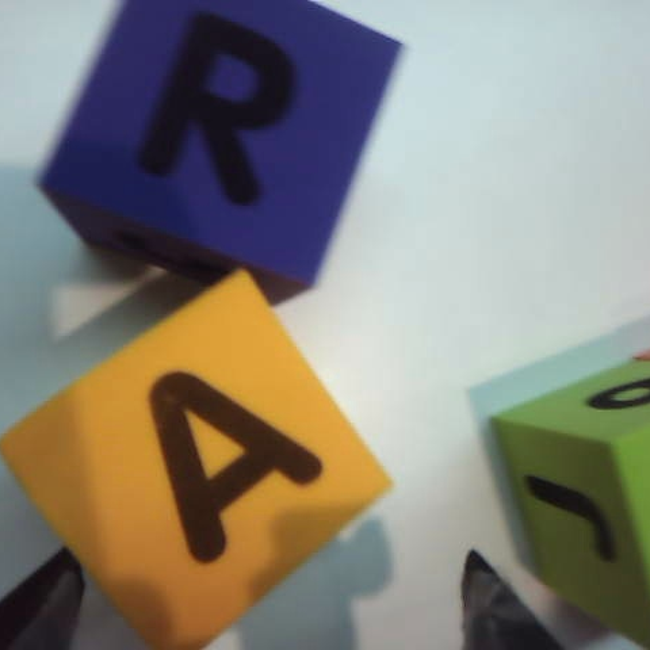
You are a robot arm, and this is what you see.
- Test item: indicate whether the yellow block at pixel (192,459) is located left or right of the gripper. Return JSON.
- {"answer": "left"}
- Give me the range from the camera to the yellow block at pixel (192,459). Report lengths in centimeters. No need to be exact. Return JSON.
- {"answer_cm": 10}
